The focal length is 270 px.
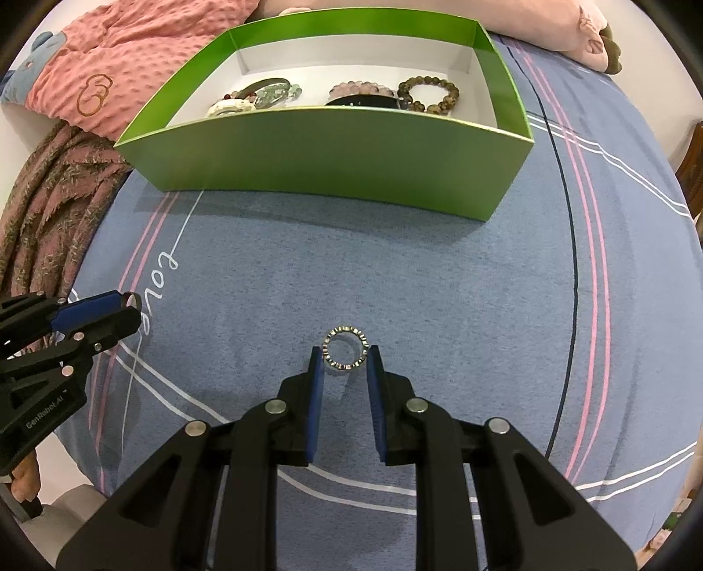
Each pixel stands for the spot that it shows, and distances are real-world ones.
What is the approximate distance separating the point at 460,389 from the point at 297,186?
6.21 inches

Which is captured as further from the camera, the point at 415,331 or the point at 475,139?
the point at 415,331

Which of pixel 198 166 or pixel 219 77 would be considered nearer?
pixel 198 166

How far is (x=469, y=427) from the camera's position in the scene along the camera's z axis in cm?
7.4

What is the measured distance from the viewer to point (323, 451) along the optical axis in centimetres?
12.7

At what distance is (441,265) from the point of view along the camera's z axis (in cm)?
15.1

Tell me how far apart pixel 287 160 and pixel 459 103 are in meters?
0.170

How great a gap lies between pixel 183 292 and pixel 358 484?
16.6 centimetres

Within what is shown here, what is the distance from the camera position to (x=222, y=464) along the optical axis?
6.6 centimetres

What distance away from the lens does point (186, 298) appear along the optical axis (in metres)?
0.165

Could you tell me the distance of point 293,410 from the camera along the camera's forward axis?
0.081 m

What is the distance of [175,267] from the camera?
6.83 inches

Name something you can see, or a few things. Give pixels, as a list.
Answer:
- studded ring (346, 349)

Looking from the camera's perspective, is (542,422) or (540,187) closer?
(542,422)

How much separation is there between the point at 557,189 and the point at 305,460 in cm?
23.9

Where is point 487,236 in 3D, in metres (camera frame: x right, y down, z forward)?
(0.089, -0.032, 0.153)

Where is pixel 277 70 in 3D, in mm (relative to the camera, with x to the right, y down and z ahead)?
(-83, -258, 240)

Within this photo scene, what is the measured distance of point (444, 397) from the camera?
12.9cm
